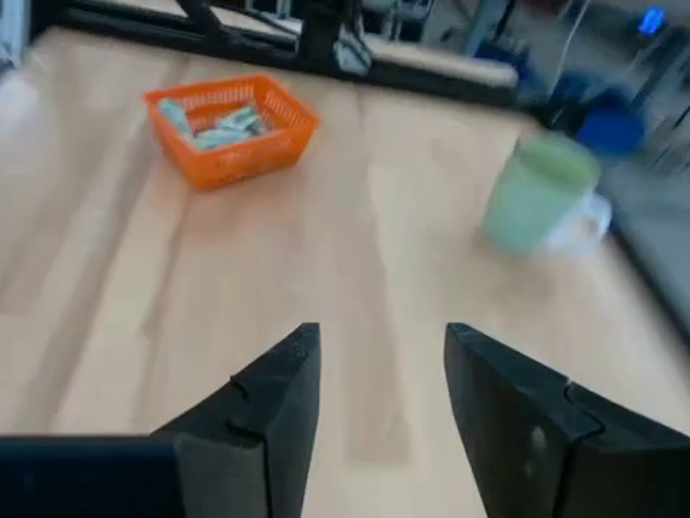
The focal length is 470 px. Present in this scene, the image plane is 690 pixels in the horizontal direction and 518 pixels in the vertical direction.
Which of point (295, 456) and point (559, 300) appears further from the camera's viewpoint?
point (559, 300)

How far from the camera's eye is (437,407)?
0.360 meters

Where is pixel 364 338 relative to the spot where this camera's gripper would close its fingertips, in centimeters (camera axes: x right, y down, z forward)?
(0.7, 4.7, 27.7)

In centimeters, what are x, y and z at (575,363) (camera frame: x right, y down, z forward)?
(21.1, 9.5, 42.8)

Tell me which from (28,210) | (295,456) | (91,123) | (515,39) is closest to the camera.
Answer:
(295,456)

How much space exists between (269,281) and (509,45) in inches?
125.90

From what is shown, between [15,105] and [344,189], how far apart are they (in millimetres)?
351

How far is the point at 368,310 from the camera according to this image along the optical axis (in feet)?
1.342

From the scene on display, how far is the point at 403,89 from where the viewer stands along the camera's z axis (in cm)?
71.2

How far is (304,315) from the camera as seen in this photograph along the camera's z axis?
1.268 feet

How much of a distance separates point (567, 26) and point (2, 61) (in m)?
4.123

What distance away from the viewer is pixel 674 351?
0.472 m

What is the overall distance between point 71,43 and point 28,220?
32.2 cm

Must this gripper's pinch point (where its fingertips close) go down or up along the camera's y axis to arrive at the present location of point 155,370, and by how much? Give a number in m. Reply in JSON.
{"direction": "down", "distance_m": 0.059}

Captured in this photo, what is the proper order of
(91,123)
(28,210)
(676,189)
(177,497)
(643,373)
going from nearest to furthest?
(177,497) < (28,210) < (643,373) < (91,123) < (676,189)

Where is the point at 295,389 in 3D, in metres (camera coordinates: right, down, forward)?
(-0.008, 0.021, 0.074)

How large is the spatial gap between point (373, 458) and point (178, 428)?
289 mm

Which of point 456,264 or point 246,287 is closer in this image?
point 246,287

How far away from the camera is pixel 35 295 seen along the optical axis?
33.5cm

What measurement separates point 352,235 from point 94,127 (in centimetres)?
29.2

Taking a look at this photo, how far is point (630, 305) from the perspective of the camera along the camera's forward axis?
19.85 inches

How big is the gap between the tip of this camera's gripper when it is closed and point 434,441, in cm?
26.5

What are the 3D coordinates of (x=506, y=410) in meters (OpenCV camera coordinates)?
(0.026, 0.025, 0.076)

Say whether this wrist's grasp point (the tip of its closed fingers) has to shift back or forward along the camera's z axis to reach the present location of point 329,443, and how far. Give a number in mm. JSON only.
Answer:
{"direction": "forward", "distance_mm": 211}

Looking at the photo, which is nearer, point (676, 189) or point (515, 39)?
point (676, 189)

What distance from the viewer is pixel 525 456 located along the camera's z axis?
7.0 cm

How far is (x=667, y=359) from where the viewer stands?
1.520ft
